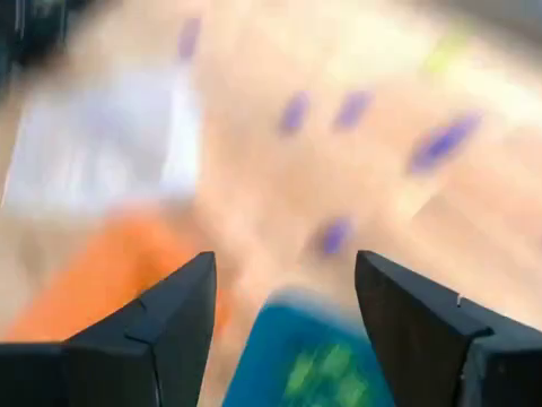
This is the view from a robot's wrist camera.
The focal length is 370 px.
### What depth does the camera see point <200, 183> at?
0.364 meters

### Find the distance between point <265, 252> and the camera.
0.323 meters

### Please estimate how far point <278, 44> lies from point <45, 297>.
0.361 meters

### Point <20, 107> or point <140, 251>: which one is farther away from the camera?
point <20, 107>

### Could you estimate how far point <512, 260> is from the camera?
0.273 meters

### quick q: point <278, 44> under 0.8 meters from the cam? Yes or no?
yes

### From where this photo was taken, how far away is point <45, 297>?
0.362 meters

